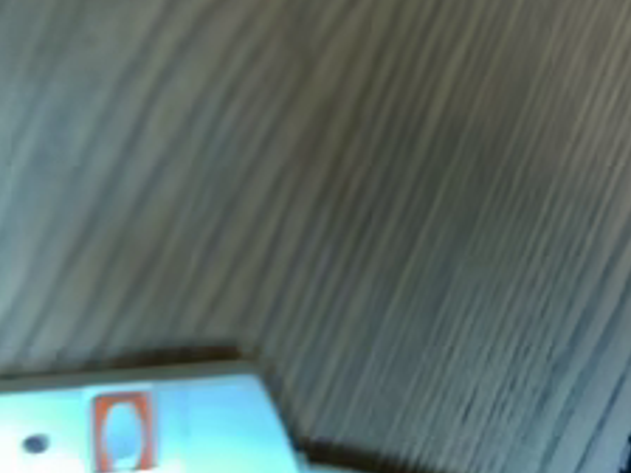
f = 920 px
Prompt: Please report the distance between the lens and the point at (435, 249). Reply in plain English.
Response: I'd say 28 cm.

Prompt: what is distance of the point at (167, 170) to the camera
Reply in plain English.
Response: 26 cm from the camera.

Prompt: what is distance of the point at (542, 319) to the camera
Reply in plain English.
Response: 28 cm from the camera.

Prompt: I'd like the distance from the camera to the point at (280, 432). Reply in plain English.
Response: About 25 cm.

